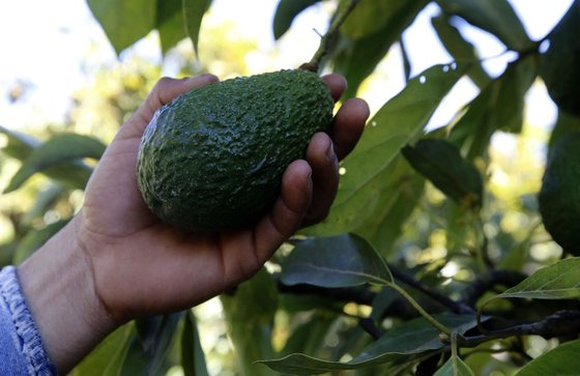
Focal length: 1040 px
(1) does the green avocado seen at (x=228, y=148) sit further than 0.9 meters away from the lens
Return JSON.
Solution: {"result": false}
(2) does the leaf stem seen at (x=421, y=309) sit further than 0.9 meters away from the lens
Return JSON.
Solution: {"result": false}
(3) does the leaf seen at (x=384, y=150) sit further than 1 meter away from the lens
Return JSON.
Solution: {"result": false}
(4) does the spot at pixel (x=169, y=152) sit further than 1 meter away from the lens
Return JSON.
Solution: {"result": false}
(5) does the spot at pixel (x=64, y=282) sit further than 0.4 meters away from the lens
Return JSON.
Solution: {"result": true}
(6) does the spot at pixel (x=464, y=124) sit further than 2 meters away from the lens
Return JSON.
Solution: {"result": false}
